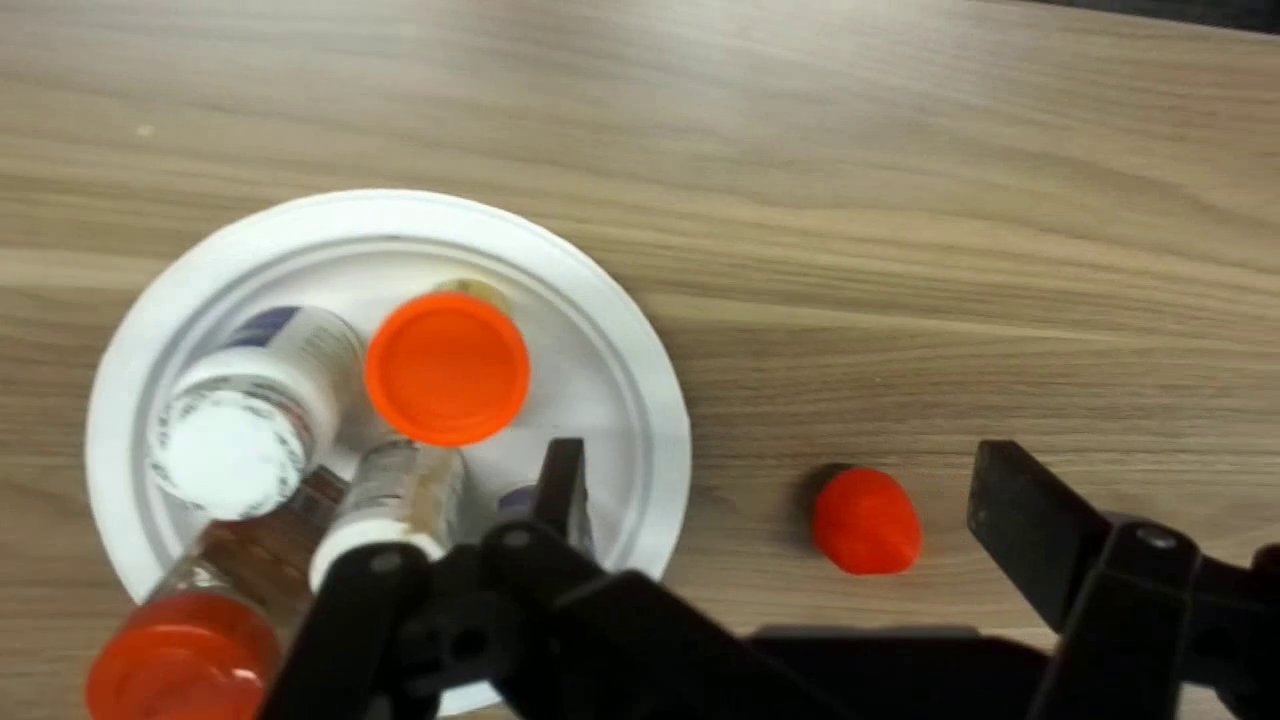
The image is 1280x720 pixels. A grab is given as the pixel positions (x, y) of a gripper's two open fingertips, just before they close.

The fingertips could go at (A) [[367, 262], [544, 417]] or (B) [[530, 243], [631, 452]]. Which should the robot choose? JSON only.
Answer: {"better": "A", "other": "slips"}

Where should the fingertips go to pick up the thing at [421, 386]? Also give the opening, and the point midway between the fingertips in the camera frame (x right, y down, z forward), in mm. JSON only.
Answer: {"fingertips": [[345, 278], [549, 418]], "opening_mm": 83, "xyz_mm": [-65, -4, 251]}

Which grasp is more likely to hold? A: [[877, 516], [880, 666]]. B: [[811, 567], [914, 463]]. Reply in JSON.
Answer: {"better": "B", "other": "finger_hits_object"}

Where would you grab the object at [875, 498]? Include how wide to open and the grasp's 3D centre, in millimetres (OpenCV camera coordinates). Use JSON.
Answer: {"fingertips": [[793, 552], [908, 458]], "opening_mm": 65, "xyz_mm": [90, 62, 319]}

